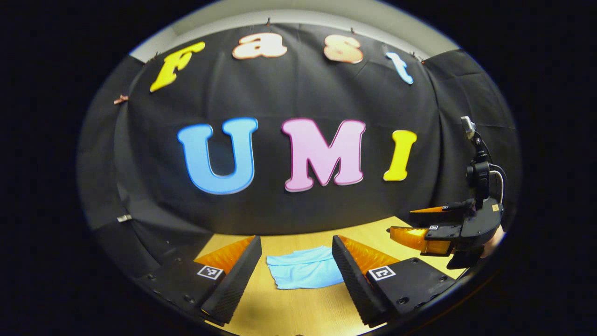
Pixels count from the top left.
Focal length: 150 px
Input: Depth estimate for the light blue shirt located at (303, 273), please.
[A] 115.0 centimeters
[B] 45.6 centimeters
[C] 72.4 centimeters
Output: B
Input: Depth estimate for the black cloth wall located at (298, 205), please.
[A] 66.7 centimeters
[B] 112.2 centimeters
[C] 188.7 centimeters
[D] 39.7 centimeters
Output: A
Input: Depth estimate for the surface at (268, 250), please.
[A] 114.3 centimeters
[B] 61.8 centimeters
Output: B
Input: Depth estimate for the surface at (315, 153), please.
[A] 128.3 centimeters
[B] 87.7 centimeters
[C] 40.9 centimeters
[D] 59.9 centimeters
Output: D
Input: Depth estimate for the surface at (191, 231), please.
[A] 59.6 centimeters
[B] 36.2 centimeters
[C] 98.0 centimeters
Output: A
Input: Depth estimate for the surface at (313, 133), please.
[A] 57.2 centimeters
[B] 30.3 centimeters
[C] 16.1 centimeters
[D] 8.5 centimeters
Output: A
